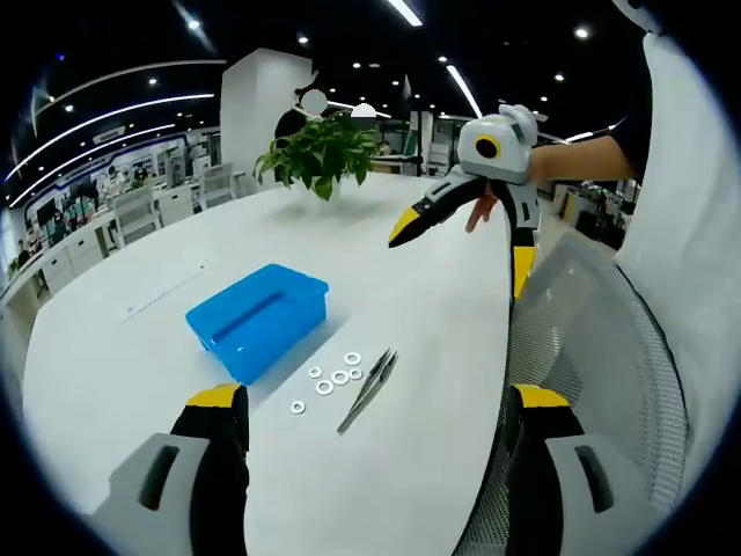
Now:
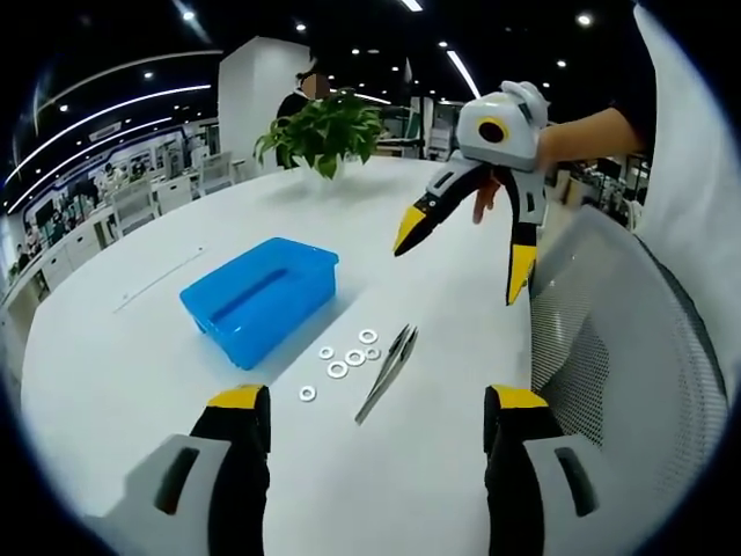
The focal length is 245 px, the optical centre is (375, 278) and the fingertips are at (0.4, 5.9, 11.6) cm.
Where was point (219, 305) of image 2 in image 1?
[221, 325]
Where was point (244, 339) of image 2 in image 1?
[245, 358]
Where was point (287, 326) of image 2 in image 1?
[282, 347]
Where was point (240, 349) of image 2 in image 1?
[240, 367]
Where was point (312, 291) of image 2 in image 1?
[304, 315]
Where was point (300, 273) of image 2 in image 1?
[294, 299]
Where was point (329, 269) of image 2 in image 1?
[320, 296]
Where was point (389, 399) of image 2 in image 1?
[371, 414]
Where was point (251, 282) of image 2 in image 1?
[250, 304]
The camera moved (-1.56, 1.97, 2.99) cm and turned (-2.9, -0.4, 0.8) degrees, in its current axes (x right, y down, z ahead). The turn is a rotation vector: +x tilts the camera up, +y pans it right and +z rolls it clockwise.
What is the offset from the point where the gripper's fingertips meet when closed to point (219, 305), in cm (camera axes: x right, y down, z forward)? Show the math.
In image 1: (221, 325)
Lens distortion: too large to triangulate
Depth by eye ~ 26.2 cm
Right of the camera ~ -19.7 cm
Down from the camera ~ 3.4 cm
From the fingertips = (right, down, depth) - fingertips = (-19.7, 3.4, 26.2) - (0.4, 5.9, 11.6) = (-20.1, -2.5, 14.6) cm
Would closing now pinch that exact spot? no
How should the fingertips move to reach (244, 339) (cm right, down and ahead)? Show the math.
In image 1: (245, 358)
Lens distortion: too large to triangulate
Depth by eye ~ 18.7 cm
Right of the camera ~ -11.4 cm
Down from the camera ~ 5.4 cm
From the fingertips = (right, down, depth) - fingertips = (-11.4, 5.4, 18.7) - (0.4, 5.9, 11.6) = (-11.8, -0.5, 7.1) cm
Would closing now pinch that exact spot? no
